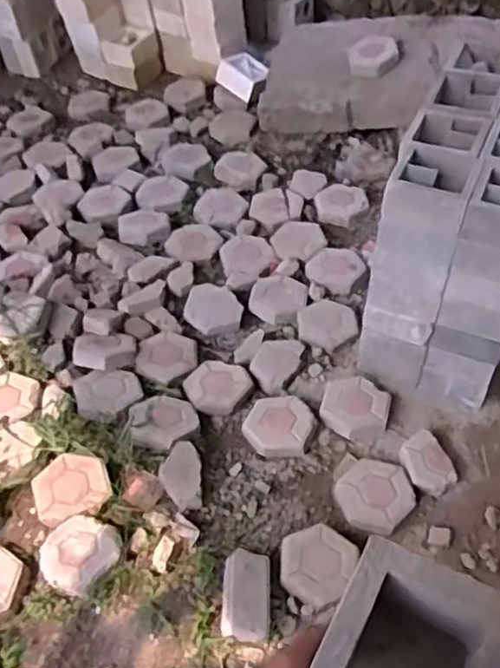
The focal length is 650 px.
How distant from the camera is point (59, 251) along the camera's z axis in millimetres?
2538

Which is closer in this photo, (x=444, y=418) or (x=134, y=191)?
(x=444, y=418)

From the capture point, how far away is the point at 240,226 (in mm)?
2631

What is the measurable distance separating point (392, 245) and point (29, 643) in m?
1.322

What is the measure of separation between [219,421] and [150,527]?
438 mm

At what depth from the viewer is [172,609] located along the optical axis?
4.899 feet

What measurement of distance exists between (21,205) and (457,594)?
266.3cm

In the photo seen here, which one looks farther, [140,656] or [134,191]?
[134,191]

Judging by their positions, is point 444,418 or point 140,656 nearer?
point 140,656

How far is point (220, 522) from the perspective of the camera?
5.595 feet

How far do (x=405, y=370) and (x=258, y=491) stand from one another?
600 millimetres

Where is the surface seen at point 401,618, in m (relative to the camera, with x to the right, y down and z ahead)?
(0.113, 0.212, 0.462)

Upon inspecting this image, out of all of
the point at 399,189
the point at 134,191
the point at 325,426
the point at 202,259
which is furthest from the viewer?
the point at 134,191

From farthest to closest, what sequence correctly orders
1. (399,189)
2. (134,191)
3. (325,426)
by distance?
(134,191), (325,426), (399,189)

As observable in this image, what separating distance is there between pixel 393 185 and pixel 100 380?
1.056m

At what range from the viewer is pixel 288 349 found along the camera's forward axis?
7.110 feet

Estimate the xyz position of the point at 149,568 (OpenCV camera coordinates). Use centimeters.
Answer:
(-25.1, 58.6, 156.9)

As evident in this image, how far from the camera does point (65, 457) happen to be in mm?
1780

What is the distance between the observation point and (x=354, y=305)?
229.9cm

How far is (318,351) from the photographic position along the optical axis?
215.3cm

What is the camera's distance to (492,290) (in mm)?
1684

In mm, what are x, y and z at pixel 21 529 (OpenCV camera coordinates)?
(-610, 521, 1688)

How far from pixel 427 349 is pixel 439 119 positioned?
2.078 ft
